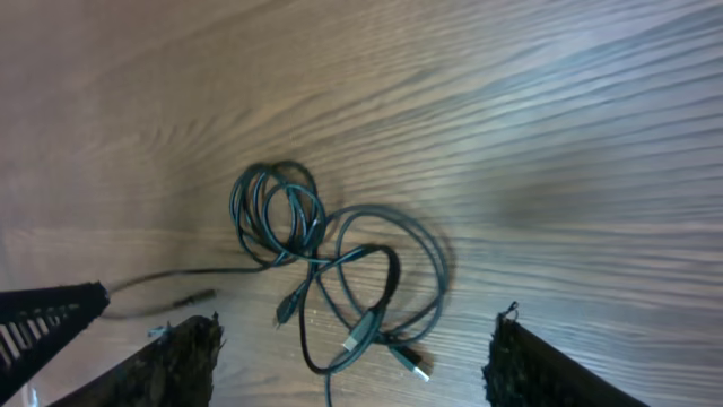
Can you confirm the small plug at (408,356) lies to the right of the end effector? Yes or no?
Yes.
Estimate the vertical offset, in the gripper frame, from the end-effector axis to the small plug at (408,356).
Down 181 mm.
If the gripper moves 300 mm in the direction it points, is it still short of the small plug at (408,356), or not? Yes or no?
No.
